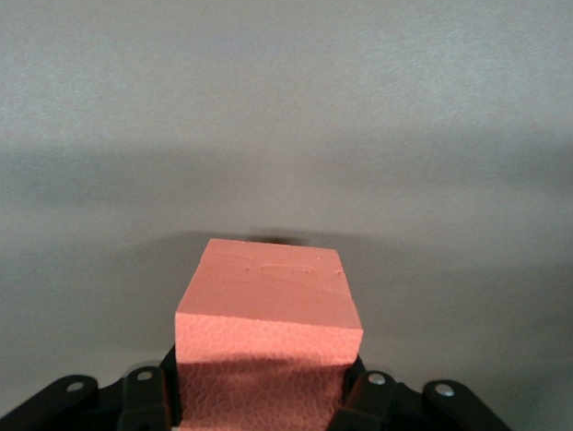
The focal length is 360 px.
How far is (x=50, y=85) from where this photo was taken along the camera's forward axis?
177 millimetres

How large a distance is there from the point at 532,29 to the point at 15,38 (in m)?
0.252

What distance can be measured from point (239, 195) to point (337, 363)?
4.19 inches

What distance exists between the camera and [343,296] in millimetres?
131

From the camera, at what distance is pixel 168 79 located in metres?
0.178

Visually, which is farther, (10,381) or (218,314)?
(10,381)

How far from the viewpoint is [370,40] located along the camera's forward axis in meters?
0.176

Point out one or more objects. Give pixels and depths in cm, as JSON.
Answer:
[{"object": "orange cube", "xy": [266, 348], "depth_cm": 11.3}]

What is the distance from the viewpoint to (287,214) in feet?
0.647

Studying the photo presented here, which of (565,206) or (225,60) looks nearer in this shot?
(225,60)

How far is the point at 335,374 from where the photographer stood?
11.8 centimetres

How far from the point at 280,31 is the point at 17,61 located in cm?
12.8

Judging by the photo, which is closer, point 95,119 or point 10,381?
point 95,119

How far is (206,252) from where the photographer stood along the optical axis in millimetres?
148

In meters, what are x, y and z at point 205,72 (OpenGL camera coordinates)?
(-0.040, 0.071, -0.177)

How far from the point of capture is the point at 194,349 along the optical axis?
11.3 centimetres

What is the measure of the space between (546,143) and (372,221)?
0.103 meters

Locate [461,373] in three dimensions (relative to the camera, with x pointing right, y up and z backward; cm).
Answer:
(11.4, -10.2, -22.8)
